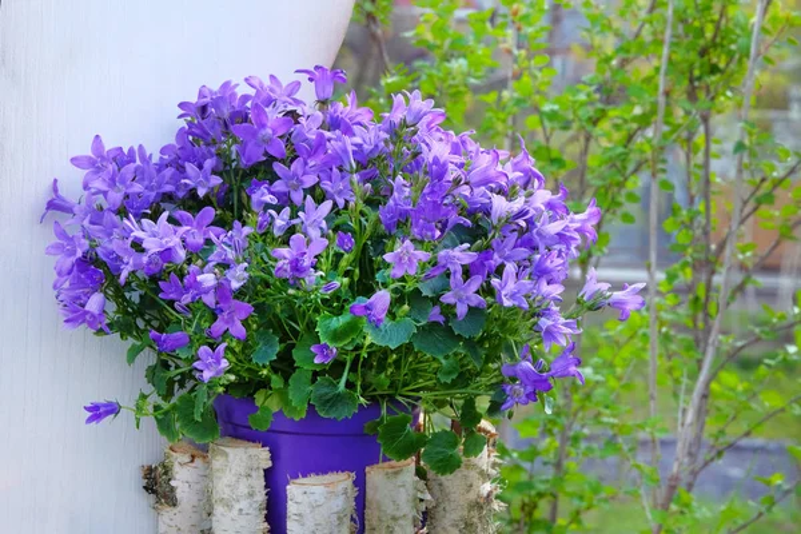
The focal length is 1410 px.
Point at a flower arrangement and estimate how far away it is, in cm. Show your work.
Location: (326, 267)
Endpoints: (58, 235), (642, 303)
Apparent size = sqrt((642 - 58)^2 + (303 - 235)^2) = 588 px
Actual size: about 32.0 cm
Distance from the camera = focal length * actual size / apparent size = 1410 * 32.0 / 588 = 76.7 cm
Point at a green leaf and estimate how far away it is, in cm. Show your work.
Location: (399, 438)
Endpoints: (383, 422), (415, 453)
Apparent size = sqrt((415 - 383)^2 + (453 - 422)^2) = 45 px
Actual size: about 2.4 cm
Distance from the camera = focal length * actual size / apparent size = 1410 * 2.4 / 45 = 75.2 cm
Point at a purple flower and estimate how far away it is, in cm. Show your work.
Location: (262, 135)
Endpoints: (243, 164), (274, 110)
Apparent size = sqrt((274 - 243)^2 + (164 - 110)^2) = 62 px
Actual size: about 3.4 cm
Distance from the camera = focal length * actual size / apparent size = 1410 * 3.4 / 62 = 77.3 cm
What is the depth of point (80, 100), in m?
0.819
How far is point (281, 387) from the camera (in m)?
0.766
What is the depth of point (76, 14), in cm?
81.8
